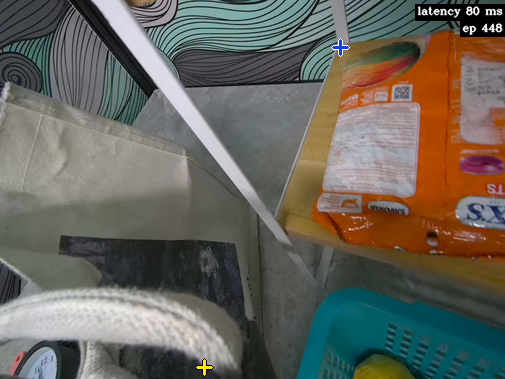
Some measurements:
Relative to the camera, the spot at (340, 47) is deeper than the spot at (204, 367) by 207 mm.
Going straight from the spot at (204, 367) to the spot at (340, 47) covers 292 mm.
